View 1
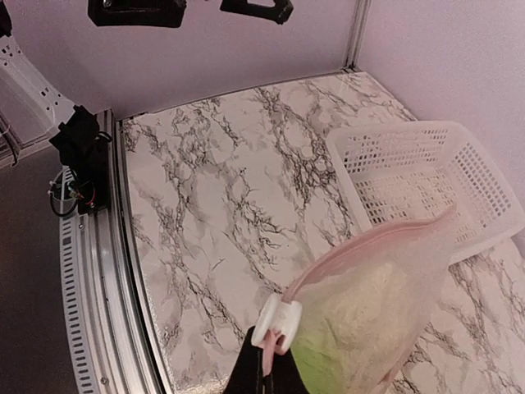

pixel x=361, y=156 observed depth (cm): 48.5
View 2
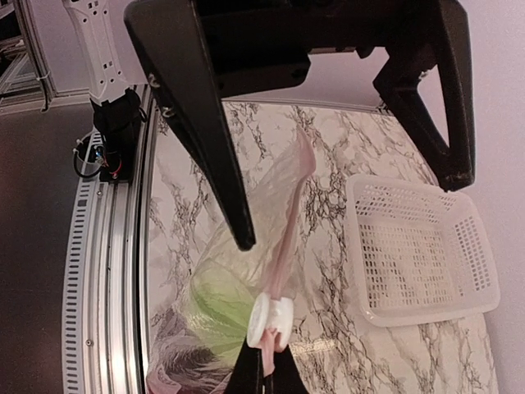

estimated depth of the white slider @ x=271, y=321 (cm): 8.3
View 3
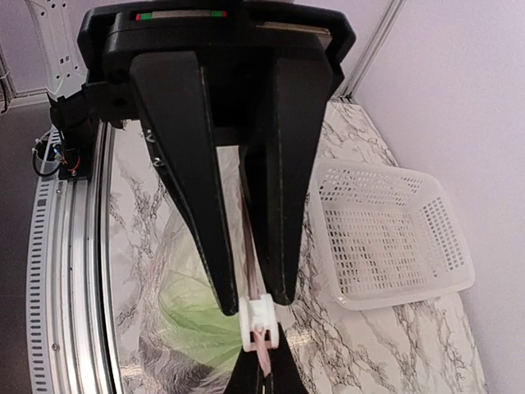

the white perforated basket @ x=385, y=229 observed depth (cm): 56.5
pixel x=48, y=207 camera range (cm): 41.4
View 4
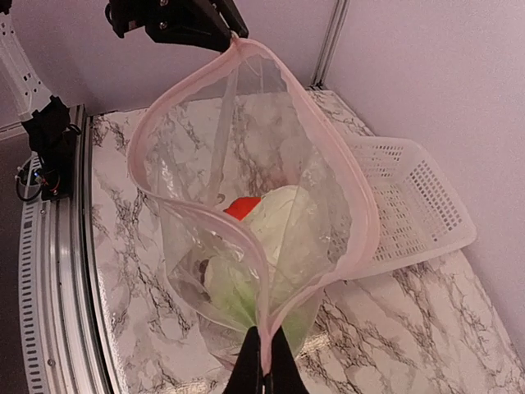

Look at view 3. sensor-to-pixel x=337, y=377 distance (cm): 37.9
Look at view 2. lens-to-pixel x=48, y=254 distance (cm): 40.4
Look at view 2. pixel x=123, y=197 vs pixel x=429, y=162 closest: pixel x=429, y=162
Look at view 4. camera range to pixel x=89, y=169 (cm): 50.7
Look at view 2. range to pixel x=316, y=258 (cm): 49.6
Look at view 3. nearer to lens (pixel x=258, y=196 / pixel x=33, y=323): pixel x=258, y=196
